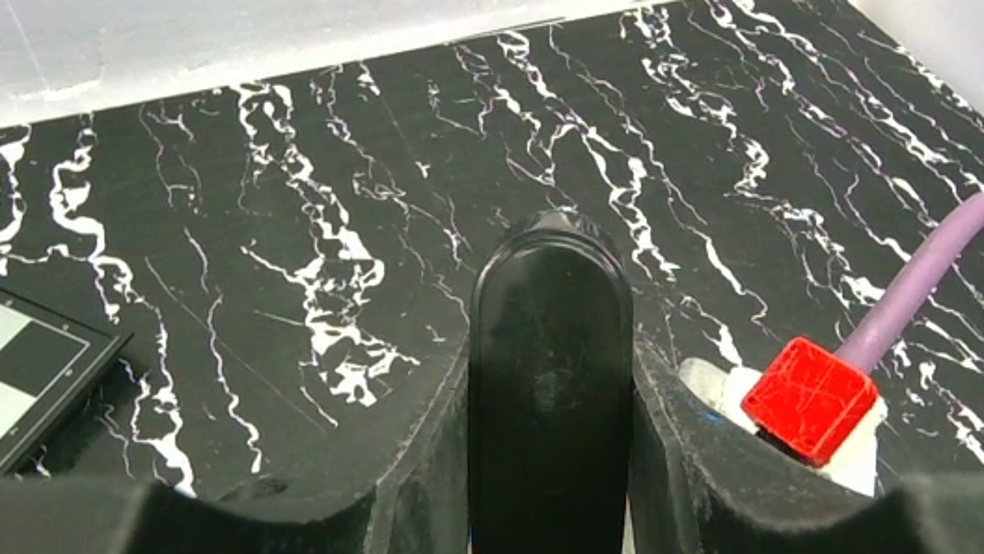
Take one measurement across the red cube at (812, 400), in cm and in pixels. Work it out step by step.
Real size ≈ 1.8 cm
Endpoints: (768, 365), (851, 432)
Size in the image = sqrt((851 - 768)^2 + (432 - 365)^2) = 107 px
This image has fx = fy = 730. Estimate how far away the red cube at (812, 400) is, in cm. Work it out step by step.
Distance from the camera = focal length * real size / size in the image = 730 * 1.8 / 107 = 12.3 cm
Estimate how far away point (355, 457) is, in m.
0.084
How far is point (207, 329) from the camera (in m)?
0.422
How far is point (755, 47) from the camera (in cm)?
68.3
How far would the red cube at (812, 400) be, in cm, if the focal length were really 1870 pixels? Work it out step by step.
Distance from the camera = focal length * real size / size in the image = 1870 * 1.8 / 107 = 31.5 cm
